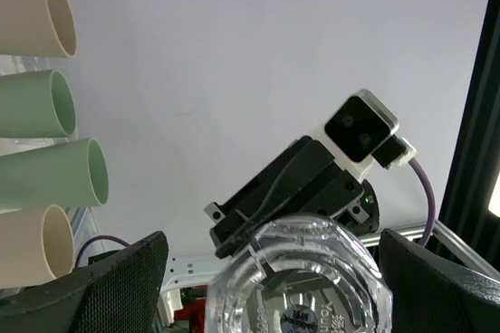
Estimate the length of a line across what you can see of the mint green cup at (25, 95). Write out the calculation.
Real size ≈ 7.1 cm
Opposite edges: (25, 72), (27, 137)
Size in the image = √((27 - 25)² + (137 - 72)²) = 65 px
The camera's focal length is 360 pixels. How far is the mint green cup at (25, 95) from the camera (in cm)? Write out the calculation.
Depth = focal length × real size / size in the image = 360 × 7.1 / 65 = 39.3 cm
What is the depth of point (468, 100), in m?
2.398
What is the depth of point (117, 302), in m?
0.103
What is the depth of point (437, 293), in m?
0.091
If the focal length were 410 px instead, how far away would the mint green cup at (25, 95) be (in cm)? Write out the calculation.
Depth = focal length × real size / size in the image = 410 × 7.1 / 65 = 44.8 cm
